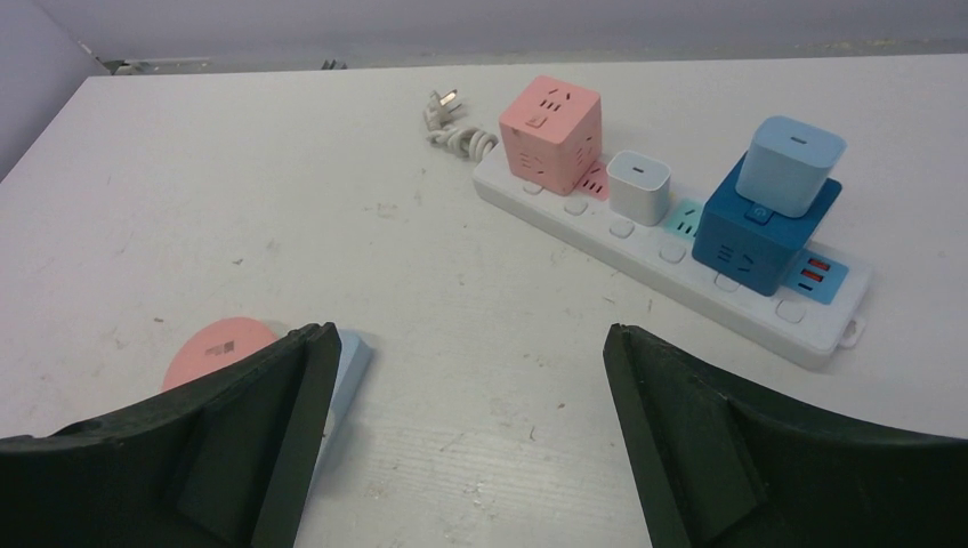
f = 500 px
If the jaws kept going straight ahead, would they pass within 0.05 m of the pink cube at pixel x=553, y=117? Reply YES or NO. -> NO
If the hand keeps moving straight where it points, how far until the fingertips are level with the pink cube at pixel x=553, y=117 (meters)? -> Around 0.248 m
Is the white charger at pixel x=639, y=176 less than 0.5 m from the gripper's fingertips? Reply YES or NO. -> YES
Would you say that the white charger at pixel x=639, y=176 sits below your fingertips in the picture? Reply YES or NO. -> NO
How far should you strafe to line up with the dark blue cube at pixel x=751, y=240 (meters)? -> Right by 0.169 m
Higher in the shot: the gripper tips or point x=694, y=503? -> The gripper tips
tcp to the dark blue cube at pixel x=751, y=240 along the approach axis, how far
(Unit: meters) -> Around 0.126 m
